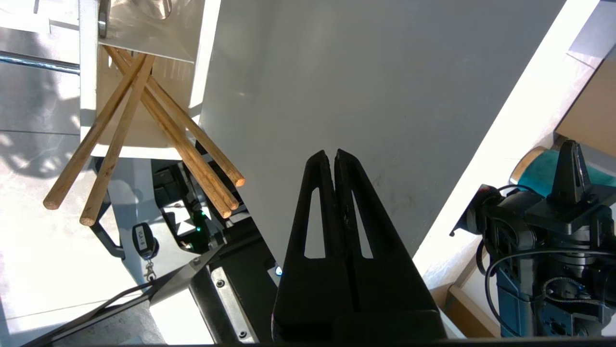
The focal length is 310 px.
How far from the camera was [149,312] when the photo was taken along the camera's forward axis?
1.301 feet

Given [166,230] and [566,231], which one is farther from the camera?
[166,230]

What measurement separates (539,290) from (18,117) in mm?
1011

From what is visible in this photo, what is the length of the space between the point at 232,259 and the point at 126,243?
15.02 inches

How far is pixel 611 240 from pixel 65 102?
98.2 cm

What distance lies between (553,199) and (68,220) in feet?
3.463

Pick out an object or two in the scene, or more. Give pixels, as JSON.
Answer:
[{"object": "caddy", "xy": [144, 29]}]

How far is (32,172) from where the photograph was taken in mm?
753

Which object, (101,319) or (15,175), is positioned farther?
(15,175)

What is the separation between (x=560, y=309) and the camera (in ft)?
1.233

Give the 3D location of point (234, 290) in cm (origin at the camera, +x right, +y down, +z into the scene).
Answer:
(-9.5, 14.9, 41.0)

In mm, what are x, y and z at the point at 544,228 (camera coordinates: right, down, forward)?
(274, 59, 358)

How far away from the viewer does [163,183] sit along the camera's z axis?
644 millimetres

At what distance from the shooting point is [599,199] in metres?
0.338

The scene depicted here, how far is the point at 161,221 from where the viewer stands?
67.2 cm

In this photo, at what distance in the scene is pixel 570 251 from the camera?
0.340 m

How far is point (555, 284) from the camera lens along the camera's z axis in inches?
14.57

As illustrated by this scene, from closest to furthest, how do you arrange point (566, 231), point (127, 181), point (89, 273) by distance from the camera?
point (566, 231), point (127, 181), point (89, 273)
